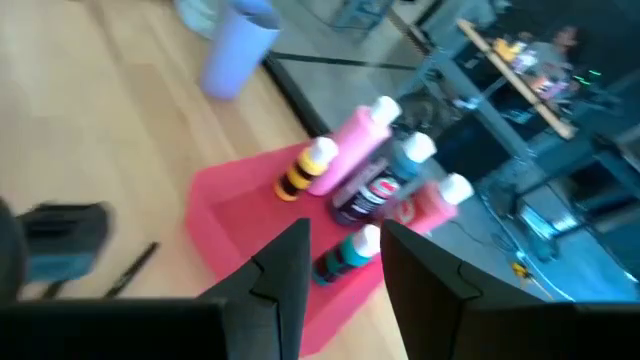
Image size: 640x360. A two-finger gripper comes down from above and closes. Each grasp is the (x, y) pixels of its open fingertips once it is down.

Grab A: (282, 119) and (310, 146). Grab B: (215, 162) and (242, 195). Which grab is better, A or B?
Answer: B

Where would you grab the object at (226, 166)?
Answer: [[234, 154], [264, 190]]

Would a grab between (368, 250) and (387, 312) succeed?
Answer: No

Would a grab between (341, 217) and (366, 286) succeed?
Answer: Yes

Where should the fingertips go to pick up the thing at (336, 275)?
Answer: [[343, 222], [364, 280]]

